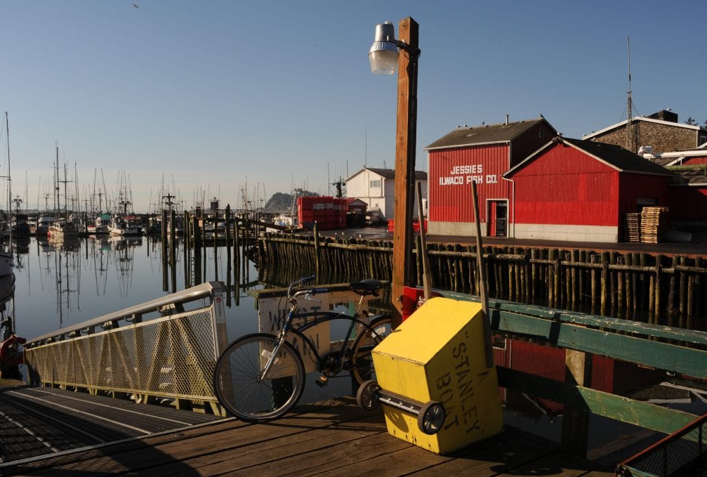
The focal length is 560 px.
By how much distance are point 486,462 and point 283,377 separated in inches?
79.5

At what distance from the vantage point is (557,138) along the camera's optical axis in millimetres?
26956

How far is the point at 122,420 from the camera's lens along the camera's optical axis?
5.16m

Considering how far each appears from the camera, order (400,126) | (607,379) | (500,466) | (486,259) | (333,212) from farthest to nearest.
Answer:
1. (333,212)
2. (486,259)
3. (607,379)
4. (400,126)
5. (500,466)

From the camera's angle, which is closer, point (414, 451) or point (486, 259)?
point (414, 451)

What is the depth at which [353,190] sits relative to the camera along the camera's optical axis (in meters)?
61.0

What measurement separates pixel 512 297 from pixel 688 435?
18.6 m

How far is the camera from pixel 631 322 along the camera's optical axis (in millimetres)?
4075

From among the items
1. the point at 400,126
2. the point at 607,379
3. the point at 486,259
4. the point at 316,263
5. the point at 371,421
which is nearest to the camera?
the point at 371,421

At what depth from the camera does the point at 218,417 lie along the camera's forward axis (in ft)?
16.2

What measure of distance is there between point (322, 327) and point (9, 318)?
14.6 metres

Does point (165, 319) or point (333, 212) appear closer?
point (165, 319)

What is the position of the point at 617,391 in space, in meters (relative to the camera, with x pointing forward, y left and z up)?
(9.62, -4.55, -2.64)

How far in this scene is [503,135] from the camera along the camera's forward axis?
3170cm

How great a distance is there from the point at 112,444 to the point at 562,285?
18.5 m

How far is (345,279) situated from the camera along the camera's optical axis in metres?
29.7

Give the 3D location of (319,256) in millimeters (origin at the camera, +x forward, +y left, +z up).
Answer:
(33412, 2011, -1050)

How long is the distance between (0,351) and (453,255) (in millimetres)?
16269

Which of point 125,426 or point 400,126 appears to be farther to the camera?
point 400,126

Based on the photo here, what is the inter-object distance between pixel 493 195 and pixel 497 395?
2777 centimetres

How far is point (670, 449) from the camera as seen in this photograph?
120 inches

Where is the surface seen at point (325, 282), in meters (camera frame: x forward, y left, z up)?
(29.39, 1.47, -2.33)

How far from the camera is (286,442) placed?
4309mm
